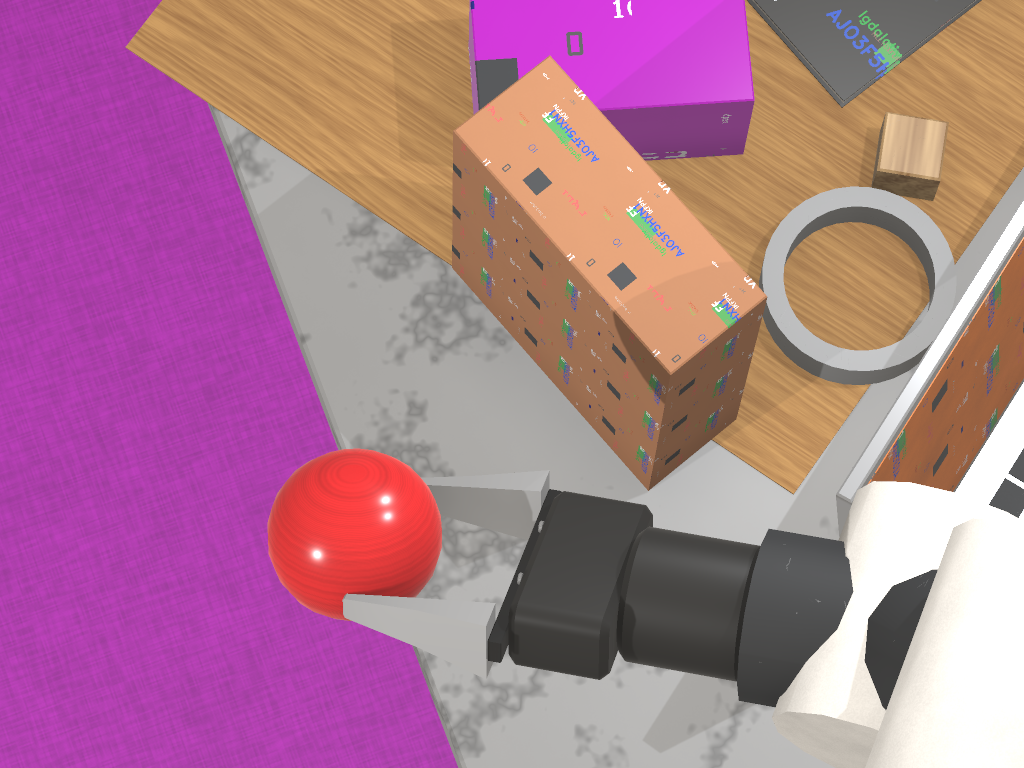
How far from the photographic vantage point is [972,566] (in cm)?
145.6

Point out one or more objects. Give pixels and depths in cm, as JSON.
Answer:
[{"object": "box", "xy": [629, 65], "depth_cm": 193.1}]

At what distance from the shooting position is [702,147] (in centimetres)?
198.6

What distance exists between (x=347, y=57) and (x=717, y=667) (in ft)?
1.74

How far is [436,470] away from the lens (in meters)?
1.95

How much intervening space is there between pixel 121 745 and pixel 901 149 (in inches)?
32.35

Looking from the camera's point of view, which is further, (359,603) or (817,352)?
(817,352)

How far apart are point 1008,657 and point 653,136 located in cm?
59.1

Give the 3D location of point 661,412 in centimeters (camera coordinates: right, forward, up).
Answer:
(6.9, 181.9, -1.3)

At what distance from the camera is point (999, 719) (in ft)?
4.66

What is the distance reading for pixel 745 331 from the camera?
1.80m

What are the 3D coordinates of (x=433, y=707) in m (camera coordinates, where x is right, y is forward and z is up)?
(-0.051, 2.569, -0.212)

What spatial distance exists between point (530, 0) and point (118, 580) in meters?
0.77

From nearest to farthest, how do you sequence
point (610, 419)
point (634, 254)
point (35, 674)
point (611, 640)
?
point (611, 640)
point (634, 254)
point (610, 419)
point (35, 674)

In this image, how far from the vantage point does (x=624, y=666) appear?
1.92 metres

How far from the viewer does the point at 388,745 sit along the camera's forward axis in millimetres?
2561

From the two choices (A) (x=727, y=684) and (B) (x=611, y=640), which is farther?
(A) (x=727, y=684)

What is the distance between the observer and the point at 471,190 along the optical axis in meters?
1.84
